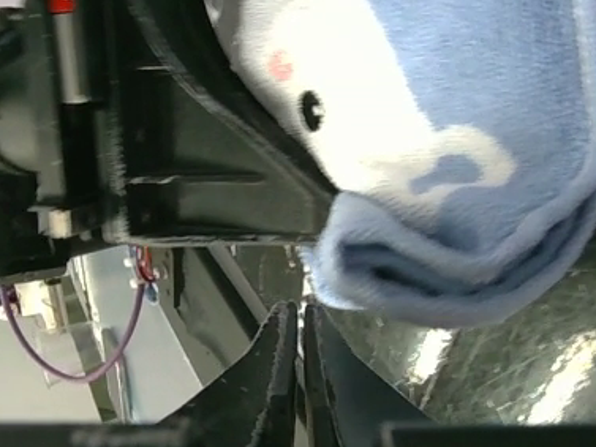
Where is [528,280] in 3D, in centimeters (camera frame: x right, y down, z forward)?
(5.4, 1.3, 14.3)

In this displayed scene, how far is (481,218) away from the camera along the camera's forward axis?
15.1 centimetres

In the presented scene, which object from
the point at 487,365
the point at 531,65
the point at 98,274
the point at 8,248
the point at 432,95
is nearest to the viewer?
the point at 531,65

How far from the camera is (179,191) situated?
0.750 ft

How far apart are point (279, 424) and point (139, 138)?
0.162m

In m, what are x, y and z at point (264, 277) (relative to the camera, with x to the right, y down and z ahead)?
(-0.018, 0.029, 0.334)

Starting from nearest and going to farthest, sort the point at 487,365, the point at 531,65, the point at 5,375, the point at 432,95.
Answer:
the point at 531,65
the point at 432,95
the point at 487,365
the point at 5,375

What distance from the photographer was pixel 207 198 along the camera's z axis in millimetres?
226

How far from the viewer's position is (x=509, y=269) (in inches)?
5.70

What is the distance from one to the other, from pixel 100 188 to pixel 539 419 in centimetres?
16.3

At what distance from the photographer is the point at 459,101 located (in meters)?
0.156

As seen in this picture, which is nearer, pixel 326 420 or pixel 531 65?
pixel 326 420

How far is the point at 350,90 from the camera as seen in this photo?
0.191 meters

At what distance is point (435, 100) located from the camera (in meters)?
0.162

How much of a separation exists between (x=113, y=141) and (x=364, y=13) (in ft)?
0.313

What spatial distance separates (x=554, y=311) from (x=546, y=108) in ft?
0.188

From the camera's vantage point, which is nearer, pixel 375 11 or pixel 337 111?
pixel 375 11

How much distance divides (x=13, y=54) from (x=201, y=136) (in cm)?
7.5

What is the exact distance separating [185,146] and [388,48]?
8.5 cm

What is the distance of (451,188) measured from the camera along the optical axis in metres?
0.160

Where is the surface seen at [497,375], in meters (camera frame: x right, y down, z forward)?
(0.061, 0.047, 0.188)

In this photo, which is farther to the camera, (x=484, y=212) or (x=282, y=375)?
(x=484, y=212)

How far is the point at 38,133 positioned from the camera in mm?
212
